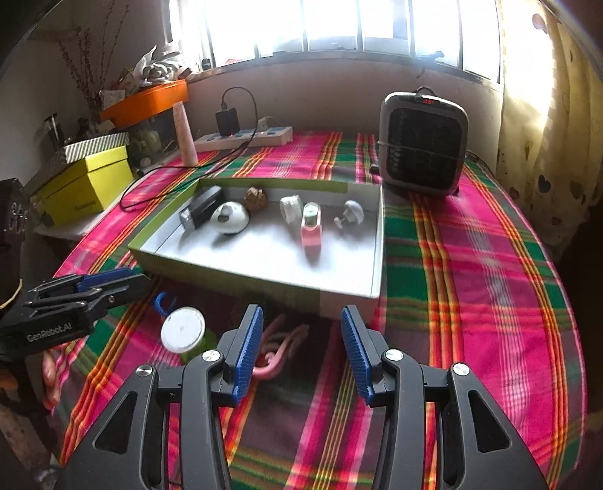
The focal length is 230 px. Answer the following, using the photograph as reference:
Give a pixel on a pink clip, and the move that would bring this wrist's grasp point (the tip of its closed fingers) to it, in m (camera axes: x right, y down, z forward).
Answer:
(280, 348), offset (-0.013, 0.024, 0.007)

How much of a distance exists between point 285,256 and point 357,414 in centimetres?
14.7

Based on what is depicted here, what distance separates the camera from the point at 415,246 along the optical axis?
0.212 meters

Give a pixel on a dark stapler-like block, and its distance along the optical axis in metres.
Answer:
[199, 211], 0.254 metres

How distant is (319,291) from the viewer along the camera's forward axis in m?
0.144

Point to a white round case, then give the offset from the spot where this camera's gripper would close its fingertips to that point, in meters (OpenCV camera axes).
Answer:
(291,208), offset (-0.010, -0.082, 0.104)

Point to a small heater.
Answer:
(424, 145)

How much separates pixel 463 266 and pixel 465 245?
1.41 inches

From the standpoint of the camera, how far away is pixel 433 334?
0.475 feet

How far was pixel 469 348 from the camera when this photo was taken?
13.0 centimetres

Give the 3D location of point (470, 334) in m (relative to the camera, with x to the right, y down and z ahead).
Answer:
(0.134, 0.065, 0.138)

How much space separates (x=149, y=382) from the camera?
5.7cm

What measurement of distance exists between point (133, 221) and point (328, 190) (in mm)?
308

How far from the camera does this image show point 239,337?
9.0cm

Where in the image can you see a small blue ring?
(162, 301)

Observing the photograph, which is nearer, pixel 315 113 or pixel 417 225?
pixel 417 225

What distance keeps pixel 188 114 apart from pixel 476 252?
31.46 inches

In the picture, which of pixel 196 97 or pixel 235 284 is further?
pixel 196 97

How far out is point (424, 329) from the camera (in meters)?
0.150

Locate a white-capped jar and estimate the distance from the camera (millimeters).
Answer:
(183, 328), 134 millimeters

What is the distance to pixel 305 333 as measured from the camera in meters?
0.150

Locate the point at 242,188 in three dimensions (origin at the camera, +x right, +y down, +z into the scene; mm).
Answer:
(-74, -82, 284)

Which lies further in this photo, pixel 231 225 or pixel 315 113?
pixel 315 113
